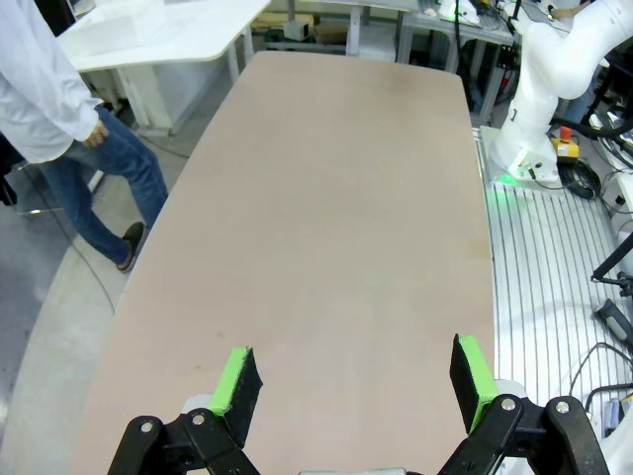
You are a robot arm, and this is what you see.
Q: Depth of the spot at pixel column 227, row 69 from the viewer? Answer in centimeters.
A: That's 252.9cm.
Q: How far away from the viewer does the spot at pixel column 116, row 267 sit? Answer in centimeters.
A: Looks like 157.5cm.
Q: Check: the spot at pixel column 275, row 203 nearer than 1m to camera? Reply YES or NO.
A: YES
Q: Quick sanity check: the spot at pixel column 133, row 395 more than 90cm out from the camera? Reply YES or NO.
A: NO
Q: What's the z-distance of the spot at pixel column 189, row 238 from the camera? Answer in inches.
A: Its depth is about 23.5in.
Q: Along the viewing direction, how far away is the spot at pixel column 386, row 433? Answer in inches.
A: About 16.7in.
